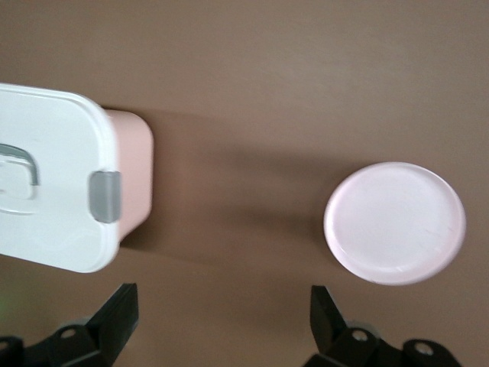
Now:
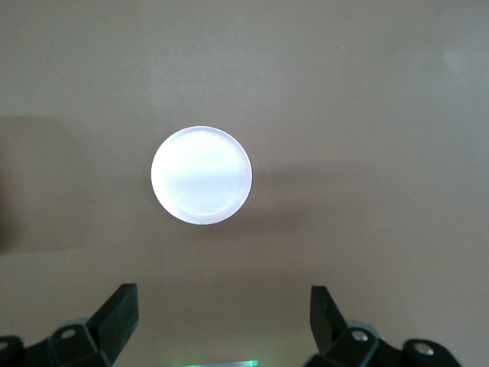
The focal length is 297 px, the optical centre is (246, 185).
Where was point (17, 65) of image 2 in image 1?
[207, 58]
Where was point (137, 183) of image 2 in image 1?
[304, 212]
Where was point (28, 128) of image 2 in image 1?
[201, 128]
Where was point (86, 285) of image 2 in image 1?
[216, 304]
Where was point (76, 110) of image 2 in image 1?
[257, 117]
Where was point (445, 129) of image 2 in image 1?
out of view
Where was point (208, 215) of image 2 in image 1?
[381, 270]
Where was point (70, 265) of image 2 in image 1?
[206, 280]
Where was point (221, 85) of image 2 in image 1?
[449, 115]
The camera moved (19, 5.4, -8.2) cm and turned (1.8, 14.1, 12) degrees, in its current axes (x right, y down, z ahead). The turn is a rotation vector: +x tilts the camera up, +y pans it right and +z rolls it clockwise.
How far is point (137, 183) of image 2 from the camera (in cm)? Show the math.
In image 1: (304, 212)
Lens distortion: small
With the camera's turn undone = (304, 212) rotated by (-1.8, -14.1, -12) degrees = (236, 216)
Parallax in x = 236 - 137 = 99 px
Pixels from centre = 236 - 246 = -10 px
Depth = (focal length × move right - pixels from centre × move ahead) / parallax = (297 × 19 - (-10) × (-8.2)) / 99 = (5643 - 82) / 99 = 5561 / 99 = 56.2 cm
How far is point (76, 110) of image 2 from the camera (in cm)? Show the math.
In image 1: (257, 117)
Lens distortion: small
With the camera's turn undone = (257, 117) rotated by (-1.8, -14.1, -12) degrees = (170, 132)
Parallax in x = 170 - 76 = 94 px
Pixels from centre = 170 - 246 = -76 px
Depth = (focal length × move right - pixels from centre × move ahead) / parallax = (297 × 19 - (-76) × (-8.2)) / 94 = (5643 - 623.2) / 94 = 5019.8 / 94 = 53.4 cm
